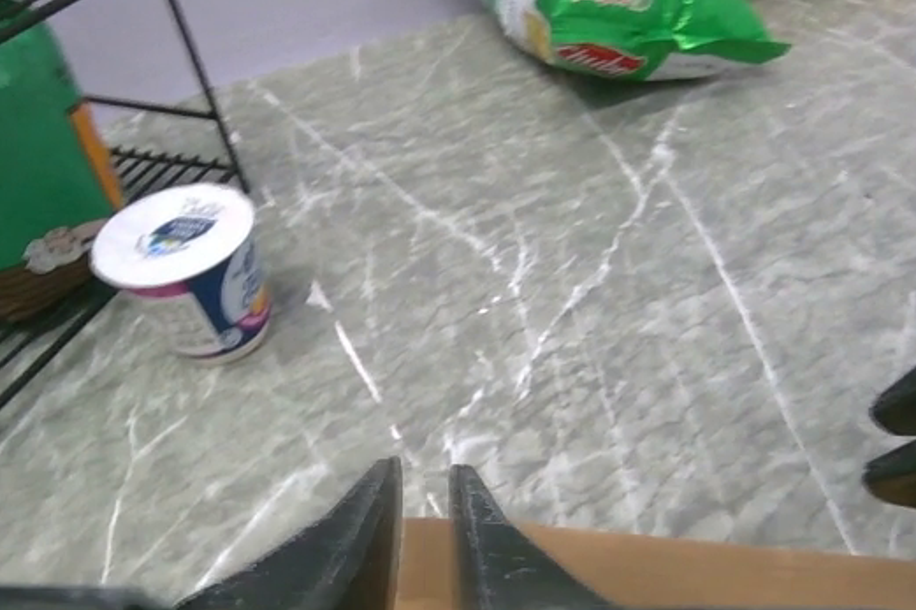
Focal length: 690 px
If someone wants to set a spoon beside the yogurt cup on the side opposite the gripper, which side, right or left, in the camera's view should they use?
left
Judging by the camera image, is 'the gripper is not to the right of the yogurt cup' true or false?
false
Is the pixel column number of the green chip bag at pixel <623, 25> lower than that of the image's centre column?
no
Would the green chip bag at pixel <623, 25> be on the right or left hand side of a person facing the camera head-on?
left
